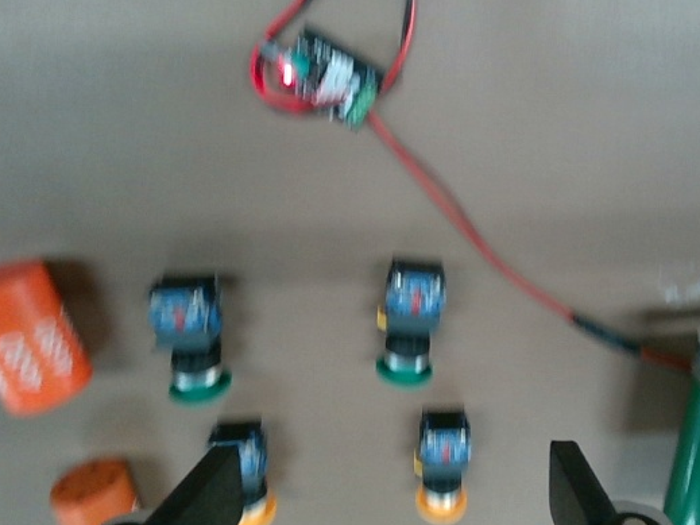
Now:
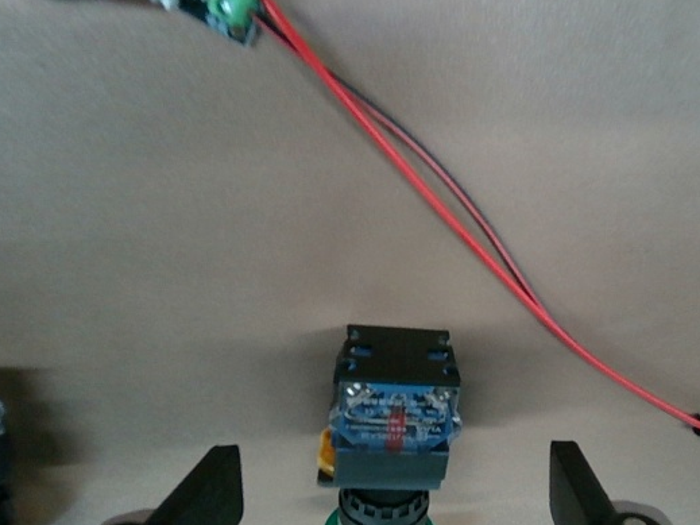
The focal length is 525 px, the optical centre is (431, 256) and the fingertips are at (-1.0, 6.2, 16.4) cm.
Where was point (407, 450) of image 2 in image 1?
[421, 315]
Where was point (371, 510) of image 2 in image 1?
[403, 344]
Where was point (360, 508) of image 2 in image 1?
[397, 343]
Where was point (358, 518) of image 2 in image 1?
[396, 349]
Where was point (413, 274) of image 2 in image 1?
[424, 230]
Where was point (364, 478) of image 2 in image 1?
[400, 327]
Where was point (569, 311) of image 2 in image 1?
[502, 251]
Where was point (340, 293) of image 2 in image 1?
[389, 238]
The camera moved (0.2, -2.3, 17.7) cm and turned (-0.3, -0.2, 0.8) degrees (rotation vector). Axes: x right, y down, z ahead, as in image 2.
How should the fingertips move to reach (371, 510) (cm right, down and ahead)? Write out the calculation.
In image 1: (403, 344)
Lens distortion: small
With the camera's turn undone = (403, 344) rotated by (0.3, 0.2, -0.8) degrees = (406, 342)
Shift in y = 342 - 510 = -168 px
Pixels from centre = 342 - 256 = 86 px
Depth = (focal length · move down - pixels from centre · move ahead) / shift = (525 · (-2.3) - 86 · 17.7) / (-168) = (-1207.5 - 1522.2) / (-168) = -2729.7 / (-168) = 16.2 cm
Right of the camera = (x - centre x) · depth / focal length = (371 - 431) · 16.2 / 525 = -1.9 cm
Down from the camera = (y - centre y) · depth / focal length = (510 - 256) · 16.2 / 525 = 7.8 cm
From the fingertips = (right, down, depth) - fingertips = (-1.9, 7.8, 16.2) - (-1.0, 6.2, 16.4) = (-0.9, 1.6, -0.2) cm
Between the fingers? maybe
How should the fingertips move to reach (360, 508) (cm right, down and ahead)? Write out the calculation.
In image 1: (397, 343)
Lens distortion: small
With the camera's turn undone = (397, 343) rotated by (0.3, 0.2, -0.8) degrees = (400, 341)
Shift in y = 341 - 508 = -167 px
Pixels from centre = 341 - 256 = 85 px
Depth = (focal length · move down - pixels from centre · move ahead) / shift = (525 · (-2.3) - 85 · 17.7) / (-167) = (-1207.5 - 1504.5) / (-167) = -2712 / (-167) = 16.2 cm
Right of the camera = (x - centre x) · depth / focal length = (360 - 431) · 16.2 / 525 = -2.2 cm
Down from the camera = (y - centre y) · depth / focal length = (508 - 256) · 16.2 / 525 = 7.8 cm
From the fingertips = (right, down, depth) - fingertips = (-2.2, 7.8, 16.2) - (-1.0, 6.2, 16.4) = (-1.2, 1.6, -0.2) cm
Between the fingers? maybe
